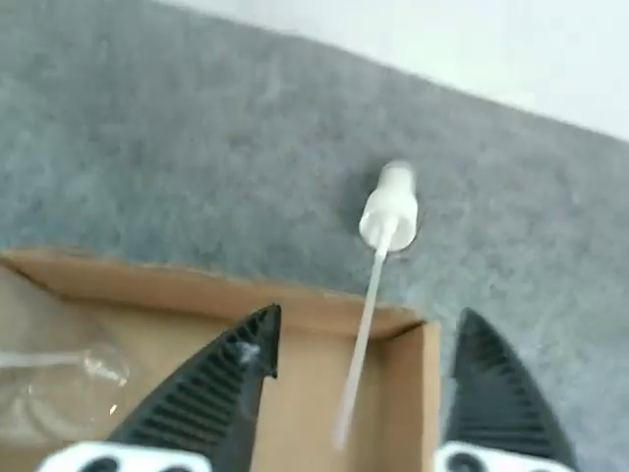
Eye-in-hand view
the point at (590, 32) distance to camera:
20 centimeters
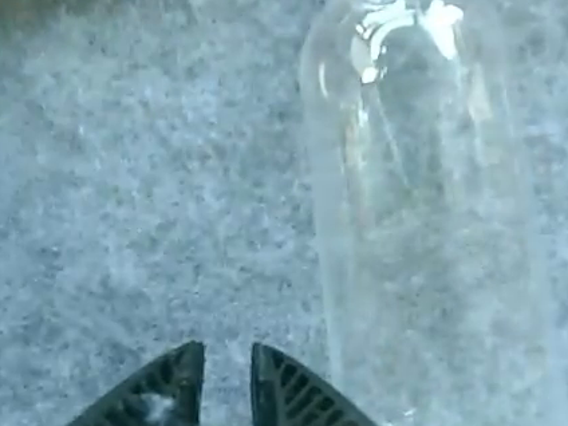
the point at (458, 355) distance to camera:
14 centimeters
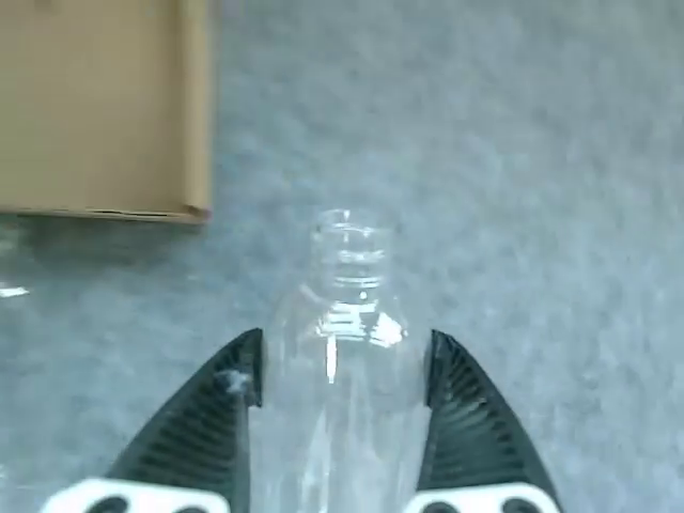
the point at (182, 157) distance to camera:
22 centimeters
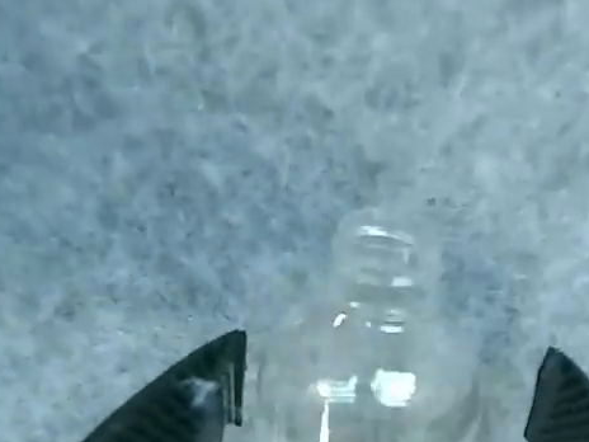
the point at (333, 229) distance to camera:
12 centimeters
